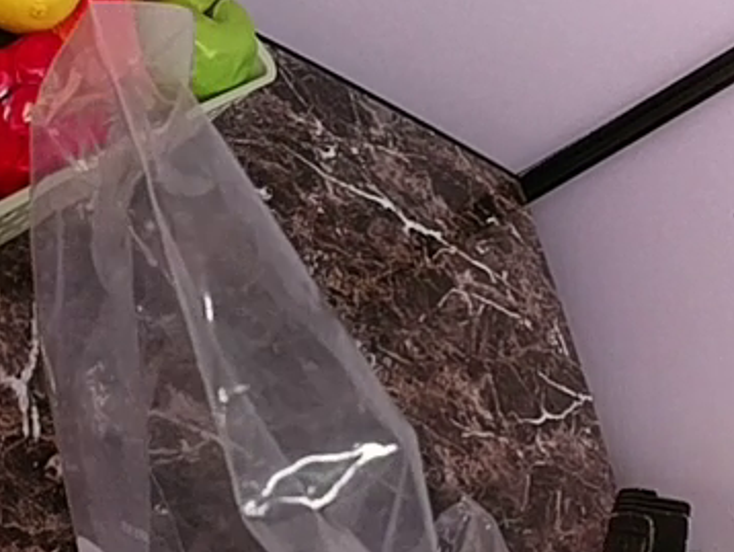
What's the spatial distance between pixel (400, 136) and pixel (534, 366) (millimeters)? 266 mm
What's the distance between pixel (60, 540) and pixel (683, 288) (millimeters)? 734 mm
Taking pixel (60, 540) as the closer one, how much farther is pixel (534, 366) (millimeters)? 410 mm
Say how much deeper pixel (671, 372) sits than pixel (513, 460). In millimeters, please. 192 mm
